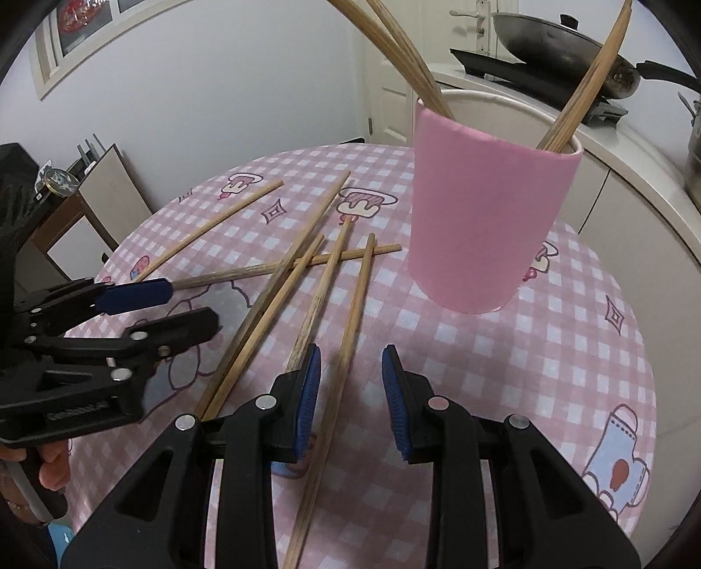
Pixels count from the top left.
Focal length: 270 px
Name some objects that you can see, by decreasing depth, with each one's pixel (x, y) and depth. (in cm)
- wooden chopstick: [241, 273]; 18.8 cm
- wooden chopstick: [297, 354]; 14.7 cm
- pink cup: [486, 201]; 9.2 cm

